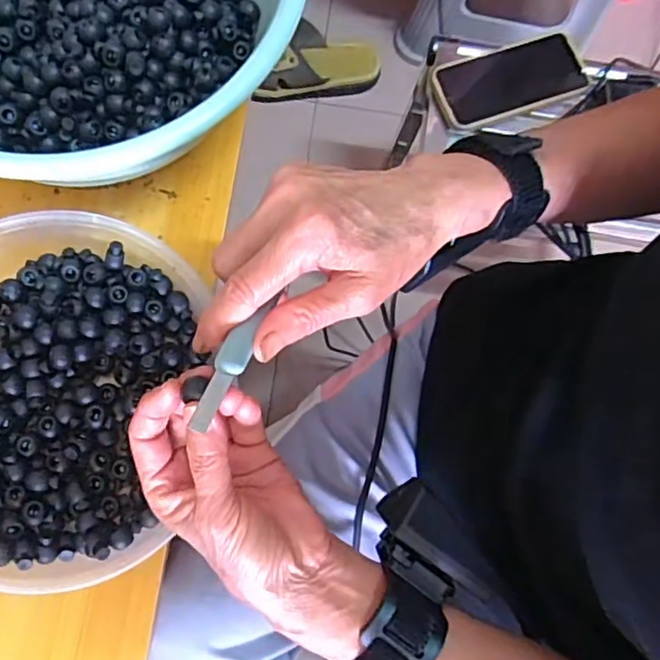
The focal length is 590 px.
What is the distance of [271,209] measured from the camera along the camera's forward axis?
0.267 m

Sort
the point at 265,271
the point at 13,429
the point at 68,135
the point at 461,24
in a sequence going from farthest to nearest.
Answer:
the point at 461,24, the point at 68,135, the point at 13,429, the point at 265,271

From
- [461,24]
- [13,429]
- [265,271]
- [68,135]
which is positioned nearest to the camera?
[265,271]

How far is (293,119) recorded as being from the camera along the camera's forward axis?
1.029 meters

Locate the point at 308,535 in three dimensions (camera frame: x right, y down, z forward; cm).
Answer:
(-1.3, 10.0, 27.9)

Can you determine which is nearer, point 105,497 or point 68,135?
point 105,497

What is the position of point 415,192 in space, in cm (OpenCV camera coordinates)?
(3.6, -6.4, 29.4)

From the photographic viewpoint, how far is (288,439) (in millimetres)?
425

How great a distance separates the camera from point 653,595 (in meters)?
0.260

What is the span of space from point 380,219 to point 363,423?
0.203 metres

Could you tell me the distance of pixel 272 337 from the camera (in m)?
0.264

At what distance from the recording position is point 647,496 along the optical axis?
0.828 feet

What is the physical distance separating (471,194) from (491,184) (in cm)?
1.3

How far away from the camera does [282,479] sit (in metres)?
0.297

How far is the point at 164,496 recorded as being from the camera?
0.915 feet

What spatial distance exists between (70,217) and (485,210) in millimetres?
249

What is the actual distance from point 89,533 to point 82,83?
11.37 inches

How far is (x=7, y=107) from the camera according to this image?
0.375 m

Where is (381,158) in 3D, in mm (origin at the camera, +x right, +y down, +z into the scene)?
(73, -284, 1043)

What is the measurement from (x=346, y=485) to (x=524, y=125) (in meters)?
0.492

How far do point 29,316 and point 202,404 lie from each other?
0.177 m

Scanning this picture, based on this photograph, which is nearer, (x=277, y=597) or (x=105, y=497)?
(x=277, y=597)
